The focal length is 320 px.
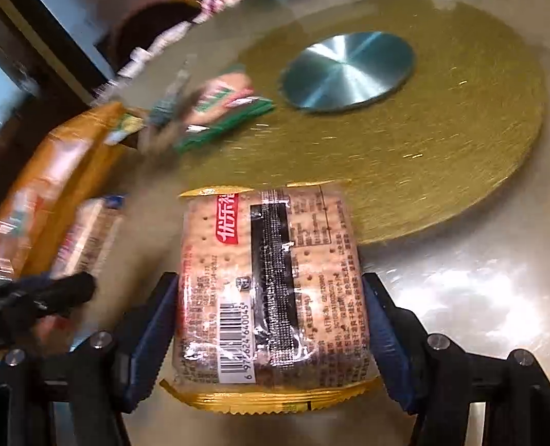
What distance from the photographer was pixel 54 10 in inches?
45.96

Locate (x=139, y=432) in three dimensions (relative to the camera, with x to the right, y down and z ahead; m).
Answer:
(-0.091, 0.147, 0.168)

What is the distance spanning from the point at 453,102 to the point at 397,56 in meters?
0.070

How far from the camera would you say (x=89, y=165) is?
0.917 ft

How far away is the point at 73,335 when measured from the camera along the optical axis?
24.5 centimetres

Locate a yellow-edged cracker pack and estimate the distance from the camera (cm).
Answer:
[271, 271], 11.0 cm

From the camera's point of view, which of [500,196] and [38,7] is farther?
[38,7]

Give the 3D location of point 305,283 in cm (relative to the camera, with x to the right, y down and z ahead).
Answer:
(1.1, 2.1, 10.7)

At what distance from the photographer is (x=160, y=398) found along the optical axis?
0.177 m

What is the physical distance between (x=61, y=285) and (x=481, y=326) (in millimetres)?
219

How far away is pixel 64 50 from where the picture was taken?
3.847 feet

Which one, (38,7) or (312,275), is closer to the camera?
(312,275)

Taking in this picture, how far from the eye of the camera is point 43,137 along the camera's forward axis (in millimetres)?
1062

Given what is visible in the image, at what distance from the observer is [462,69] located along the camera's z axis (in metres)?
0.181

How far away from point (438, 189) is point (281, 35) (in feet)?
0.929

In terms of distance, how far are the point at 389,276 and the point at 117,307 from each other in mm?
215

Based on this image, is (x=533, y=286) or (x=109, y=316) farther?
(x=109, y=316)

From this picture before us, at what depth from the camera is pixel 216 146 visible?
257 millimetres
